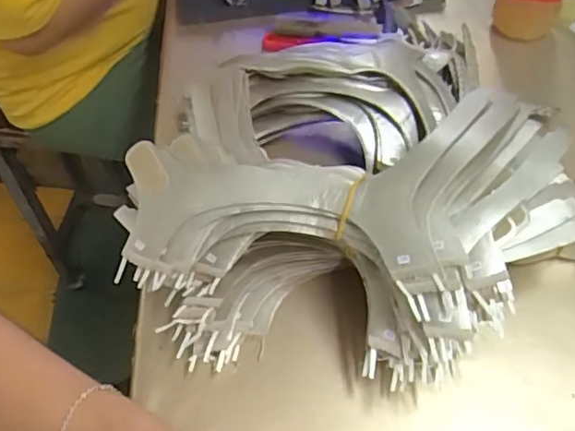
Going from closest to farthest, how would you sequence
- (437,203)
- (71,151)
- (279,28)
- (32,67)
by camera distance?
(437,203)
(279,28)
(32,67)
(71,151)

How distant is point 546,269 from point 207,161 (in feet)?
0.931

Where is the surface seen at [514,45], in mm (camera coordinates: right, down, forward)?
(242, -182, 648)

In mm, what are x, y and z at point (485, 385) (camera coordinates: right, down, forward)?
(141, 121, 428)

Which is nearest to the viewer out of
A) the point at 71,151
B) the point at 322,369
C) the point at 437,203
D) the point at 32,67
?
the point at 437,203

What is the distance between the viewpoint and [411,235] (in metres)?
0.382

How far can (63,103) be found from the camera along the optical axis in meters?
0.779

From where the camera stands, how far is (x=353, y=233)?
1.327ft

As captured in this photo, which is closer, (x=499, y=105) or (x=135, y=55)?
(x=499, y=105)

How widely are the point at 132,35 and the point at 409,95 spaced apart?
1.346 ft

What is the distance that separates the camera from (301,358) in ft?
1.431

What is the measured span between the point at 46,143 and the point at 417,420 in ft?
2.328

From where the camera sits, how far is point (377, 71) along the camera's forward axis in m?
0.524

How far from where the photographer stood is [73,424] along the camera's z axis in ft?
0.882

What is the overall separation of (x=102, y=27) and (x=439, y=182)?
53.4 cm

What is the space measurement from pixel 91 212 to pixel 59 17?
63.0 cm

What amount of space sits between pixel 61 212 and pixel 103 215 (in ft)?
0.399

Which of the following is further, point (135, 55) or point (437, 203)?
point (135, 55)

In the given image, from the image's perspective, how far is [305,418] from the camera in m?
0.407

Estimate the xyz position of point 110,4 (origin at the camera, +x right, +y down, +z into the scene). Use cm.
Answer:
(-22.8, -27.1, 75.1)

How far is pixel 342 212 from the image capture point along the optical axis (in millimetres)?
404

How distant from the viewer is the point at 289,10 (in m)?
0.666
